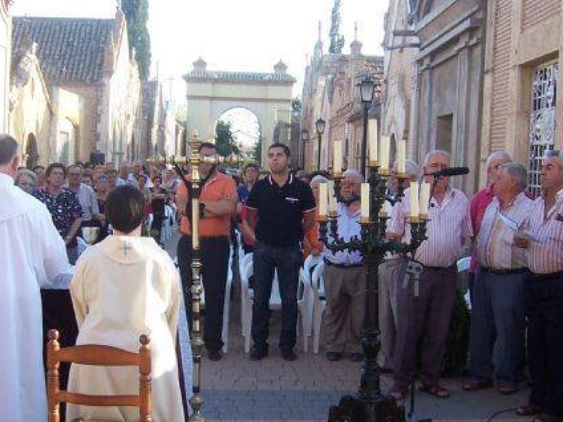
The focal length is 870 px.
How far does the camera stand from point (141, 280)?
4.44m

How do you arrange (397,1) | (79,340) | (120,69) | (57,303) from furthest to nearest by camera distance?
(120,69)
(397,1)
(57,303)
(79,340)

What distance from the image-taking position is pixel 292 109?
62.8m

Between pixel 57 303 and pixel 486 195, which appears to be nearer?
pixel 57 303

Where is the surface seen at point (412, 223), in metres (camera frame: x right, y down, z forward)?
(0.86, 0.08, 5.77)

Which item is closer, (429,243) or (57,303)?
(57,303)

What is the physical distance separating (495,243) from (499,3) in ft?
19.7

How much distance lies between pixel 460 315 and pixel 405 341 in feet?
4.53

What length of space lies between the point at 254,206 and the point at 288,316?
1178mm

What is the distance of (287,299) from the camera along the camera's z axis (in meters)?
8.74

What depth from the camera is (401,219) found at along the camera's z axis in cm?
753

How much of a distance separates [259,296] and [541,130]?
4472mm

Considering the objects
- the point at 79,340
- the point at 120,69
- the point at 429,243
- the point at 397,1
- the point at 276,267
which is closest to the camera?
the point at 79,340

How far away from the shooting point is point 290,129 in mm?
55289

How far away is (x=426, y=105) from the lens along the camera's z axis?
1622 centimetres

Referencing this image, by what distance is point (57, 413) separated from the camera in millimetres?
4118

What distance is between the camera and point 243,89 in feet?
187

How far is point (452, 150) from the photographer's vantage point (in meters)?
14.4

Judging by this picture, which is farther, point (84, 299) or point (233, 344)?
point (233, 344)

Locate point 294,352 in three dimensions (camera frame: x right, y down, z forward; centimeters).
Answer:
(13, 147, 897)

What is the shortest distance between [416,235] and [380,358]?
3438 mm

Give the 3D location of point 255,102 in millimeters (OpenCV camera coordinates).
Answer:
(-1711, -7103, 57517)

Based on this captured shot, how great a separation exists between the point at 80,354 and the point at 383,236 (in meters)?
2.54
